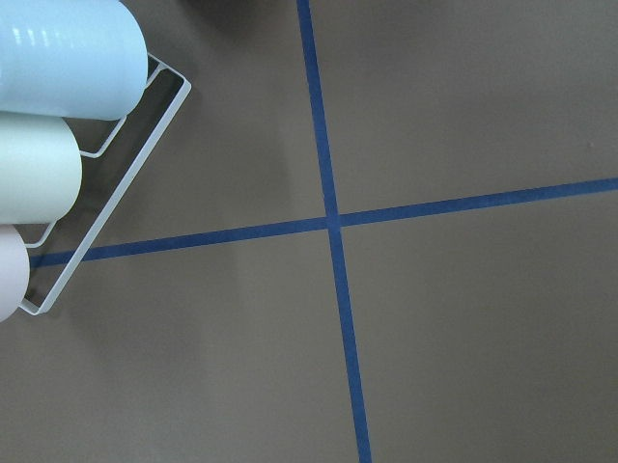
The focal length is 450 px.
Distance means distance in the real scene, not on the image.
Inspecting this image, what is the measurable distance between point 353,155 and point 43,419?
33.5 centimetres

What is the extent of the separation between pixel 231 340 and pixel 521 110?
29.3 centimetres

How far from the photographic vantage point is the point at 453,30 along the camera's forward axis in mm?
353

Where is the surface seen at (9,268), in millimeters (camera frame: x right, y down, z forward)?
(-180, 21, 269)

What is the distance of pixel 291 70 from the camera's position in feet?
1.180

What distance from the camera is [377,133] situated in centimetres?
35.7

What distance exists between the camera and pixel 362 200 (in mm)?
358

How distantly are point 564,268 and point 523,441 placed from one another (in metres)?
0.140

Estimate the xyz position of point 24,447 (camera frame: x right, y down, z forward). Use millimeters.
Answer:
(-238, 178, 372)

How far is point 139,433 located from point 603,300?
38.6 cm

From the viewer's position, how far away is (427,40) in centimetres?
35.4

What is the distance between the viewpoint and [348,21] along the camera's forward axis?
14.05 inches

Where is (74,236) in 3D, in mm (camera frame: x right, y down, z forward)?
(-192, 2, 368)

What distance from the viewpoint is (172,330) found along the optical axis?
36.6cm

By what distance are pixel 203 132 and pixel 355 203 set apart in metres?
0.136

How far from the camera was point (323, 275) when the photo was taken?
1.179 feet

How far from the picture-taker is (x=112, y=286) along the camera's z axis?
1.206ft

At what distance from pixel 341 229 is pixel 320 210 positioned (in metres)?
0.022
